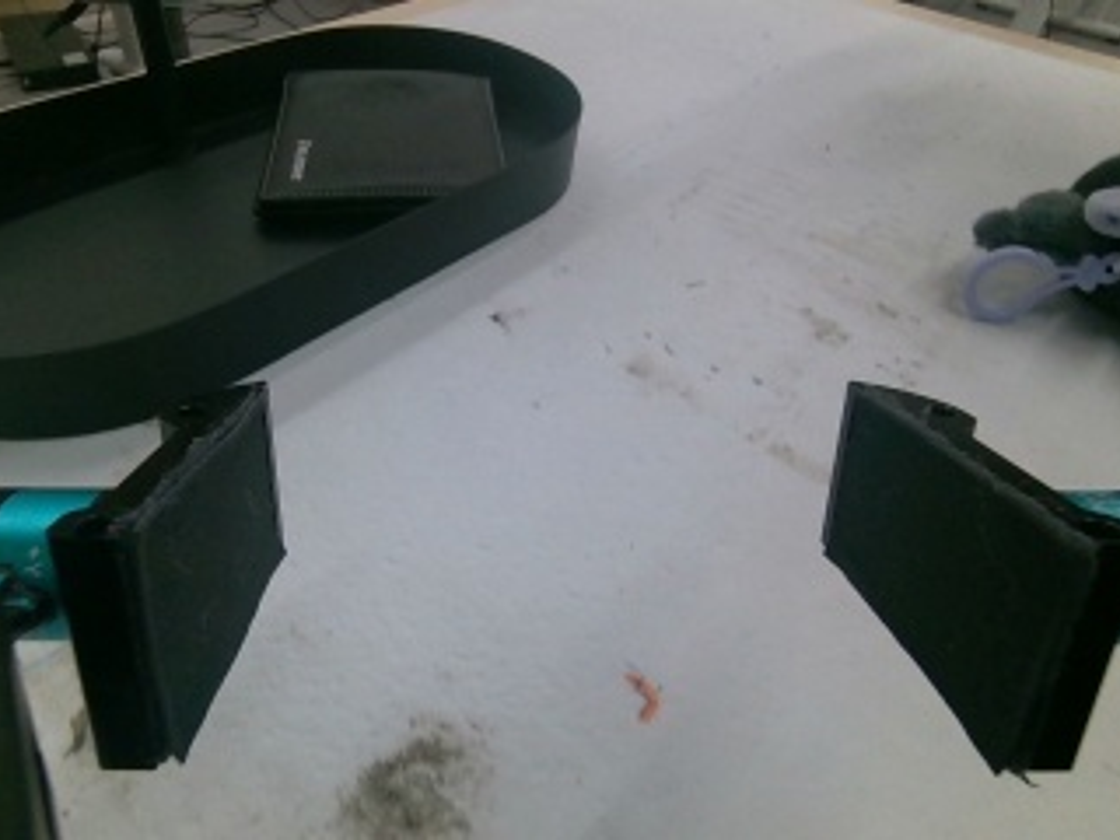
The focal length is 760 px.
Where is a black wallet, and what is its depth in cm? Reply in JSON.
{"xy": [386, 141], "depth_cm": 32.0}
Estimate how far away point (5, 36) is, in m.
1.943
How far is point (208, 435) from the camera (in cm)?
8.7
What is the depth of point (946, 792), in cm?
15.7
